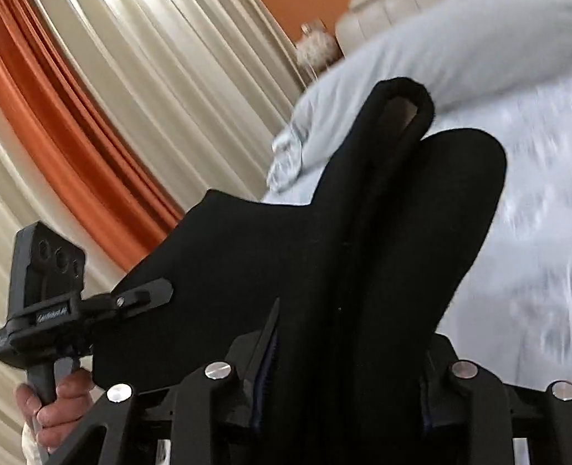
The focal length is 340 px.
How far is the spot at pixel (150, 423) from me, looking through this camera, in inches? It's about 3.2 in away.
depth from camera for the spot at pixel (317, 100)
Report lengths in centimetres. 105.3 cm.
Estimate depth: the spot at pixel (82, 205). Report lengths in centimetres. Roughly 136.5 cm from the viewpoint.
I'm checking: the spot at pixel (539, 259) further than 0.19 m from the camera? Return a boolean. true
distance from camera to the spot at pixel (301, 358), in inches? Depth: 3.6 in.
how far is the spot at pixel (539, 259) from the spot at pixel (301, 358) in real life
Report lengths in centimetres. 40.8 cm or so.
